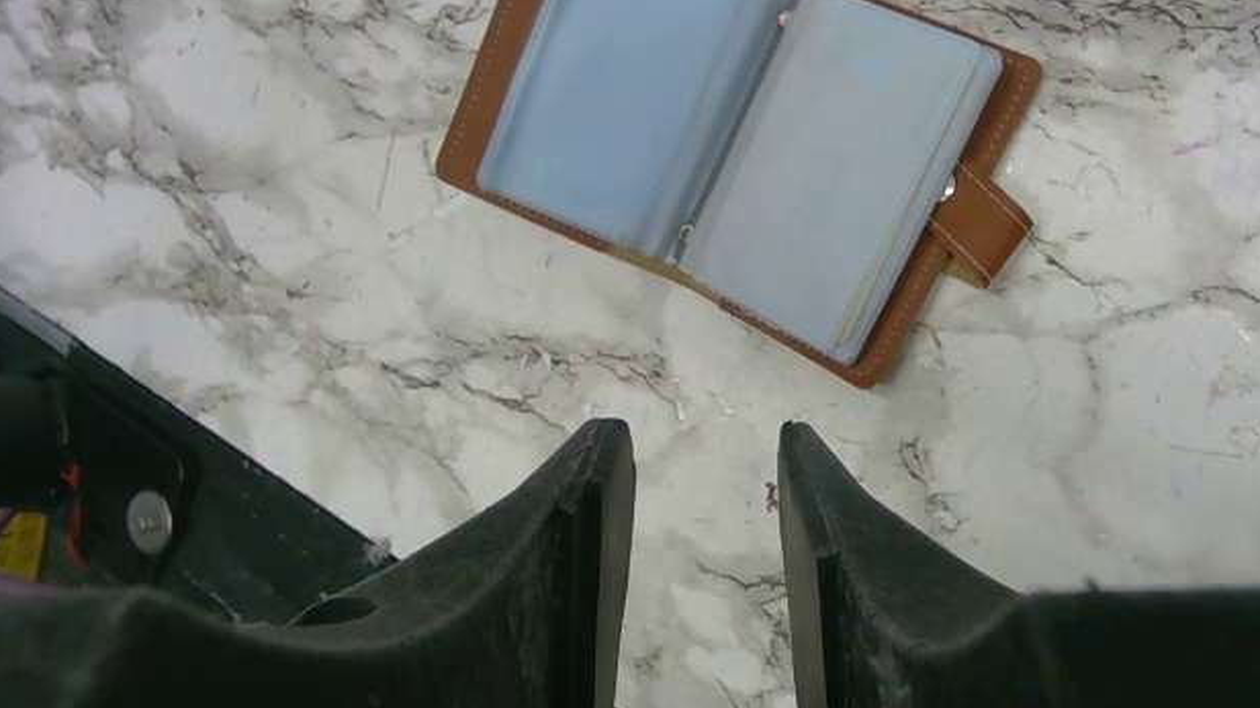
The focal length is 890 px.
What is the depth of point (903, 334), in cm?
25.5
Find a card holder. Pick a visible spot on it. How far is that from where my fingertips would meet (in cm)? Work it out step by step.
Where the fingertips would meet: pixel (702, 439), depth ~ 14.9 cm
Card holder: pixel (725, 117), depth ~ 27.3 cm
Forward = object depth - fingertip depth = 27.3 - 14.9 = 12.4 cm
Right of the fingertips ~ 0.3 cm
Down from the fingertips ~ -8.3 cm
Total distance = sqrt(forward**2 + right**2 + down**2) = sqrt(12.4**2 + 0.3**2 + (-8.3)**2) = 14.9 cm
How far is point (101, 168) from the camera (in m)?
0.418
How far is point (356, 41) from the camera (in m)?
0.350
